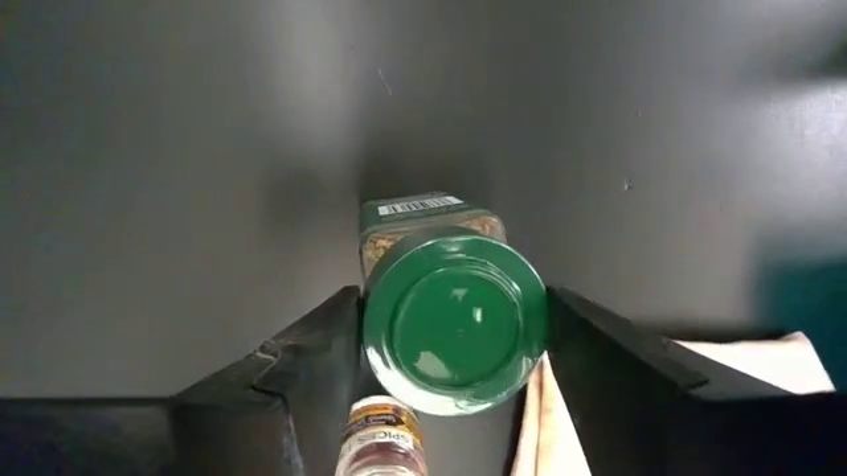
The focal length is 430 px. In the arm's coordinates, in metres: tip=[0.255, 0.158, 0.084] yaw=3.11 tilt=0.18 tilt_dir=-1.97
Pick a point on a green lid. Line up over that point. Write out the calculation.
Green lid: pixel (457, 296)
Going straight down, the gripper lands at: (462, 309)
Offset right in the image ≈ -0.004 m
Offset up in the image ≈ 0.008 m
Image right, in the arm's axes = (cos(yaw), sin(yaw)) = (cos(3.11), sin(3.11)) = (-1.000, 0.032)
Image up, in the arm's axes = (-sin(yaw), cos(yaw)) = (-0.032, -1.000)
Move = offset right × image right + offset up × image up = -0.004 × (-1.000, 0.032) + 0.008 × (-0.032, -1.000) = (0.004, -0.008) m
Target = tip + move = (0.255, 0.158) + (0.004, -0.008) = (0.259, 0.150) m
Length of the move = √(0.004² + (-0.008)²) = 0.009 m
Lined up before the move (within 0.02 m)? 0.009 < 0.02, so yes
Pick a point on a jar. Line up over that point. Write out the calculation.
Jar: pixel (380, 442)
Going straight down, the gripper lands at: (462, 309)
Offset right in the image ≈ -0.023 m
Offset up in the image ≈ -0.082 m
Image right, in the arm's axes = (cos(yaw), sin(yaw)) = (cos(3.11), sin(3.11)) = (-1.000, 0.032)
Image up, in the arm's axes = (-sin(yaw), cos(yaw)) = (-0.032, -1.000)
Move = offset right × image right + offset up × image up = -0.023 × (-1.000, 0.032) + (-0.082) × (-0.032, -1.000) = (0.026, 0.081) m
Target = tip + move = (0.255, 0.158) + (0.026, 0.081) = (0.281, 0.239) m
Length of the move = √(0.026² + 0.081²) = 0.085 m
Lined up before the move (within 0.02 m)? 0.085 ≥ 0.02, so no
